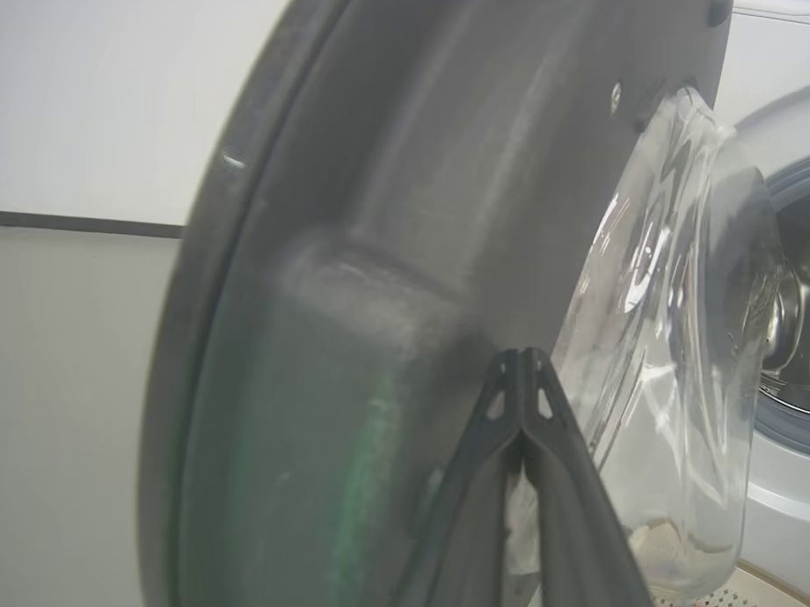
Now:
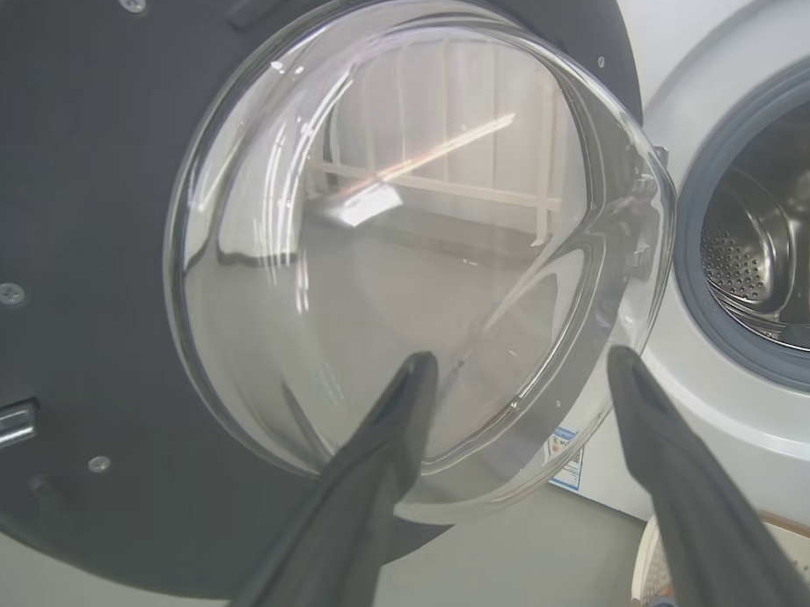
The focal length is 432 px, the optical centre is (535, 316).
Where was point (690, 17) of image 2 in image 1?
[739, 95]
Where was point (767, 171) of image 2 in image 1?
[786, 236]
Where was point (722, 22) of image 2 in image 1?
[767, 104]
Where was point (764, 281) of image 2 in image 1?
[770, 338]
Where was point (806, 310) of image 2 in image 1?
[806, 372]
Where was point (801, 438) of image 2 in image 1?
[788, 494]
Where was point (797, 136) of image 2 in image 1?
out of view
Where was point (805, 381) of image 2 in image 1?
[798, 440]
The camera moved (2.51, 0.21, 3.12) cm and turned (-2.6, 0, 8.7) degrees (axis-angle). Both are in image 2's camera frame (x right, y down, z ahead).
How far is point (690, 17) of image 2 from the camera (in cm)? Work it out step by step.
Match in image 1: (739, 95)
Lens distortion: too large to triangulate
Estimated depth ≈ 36.9 cm
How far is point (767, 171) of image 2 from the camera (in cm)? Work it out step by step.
Match in image 1: (786, 236)
Lens distortion: small
Without the rotation = (786, 236) rotated by (2.6, 0, -8.7) degrees = (772, 178)
Shift in y = 178 − 171 = 7 px, too small to triangulate
Estimated depth ≈ 70.3 cm
